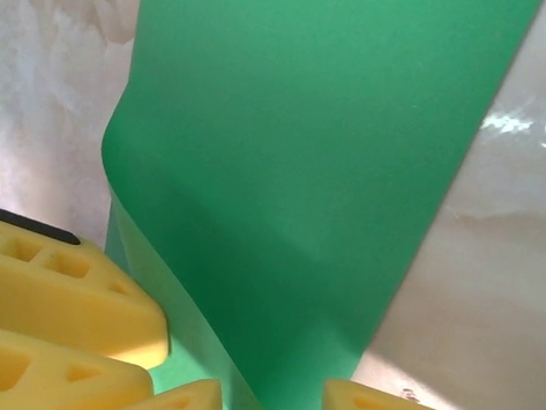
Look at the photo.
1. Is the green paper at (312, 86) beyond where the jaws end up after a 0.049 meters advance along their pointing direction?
No
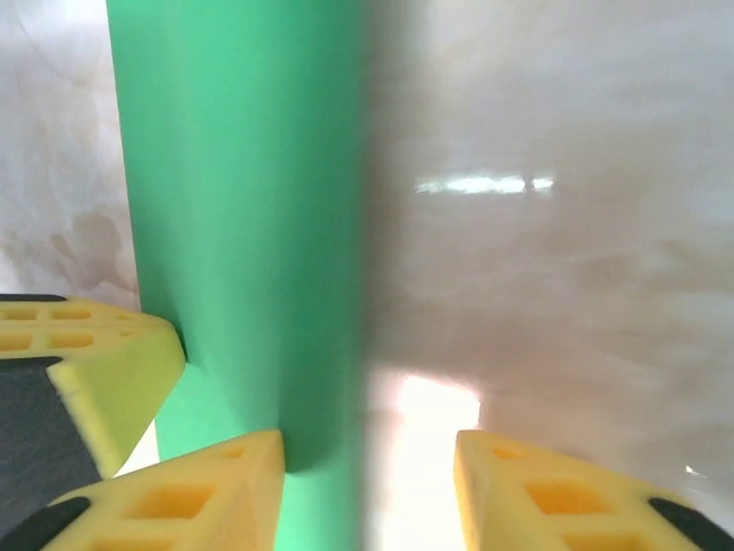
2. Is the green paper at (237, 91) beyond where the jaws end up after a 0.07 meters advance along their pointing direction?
No
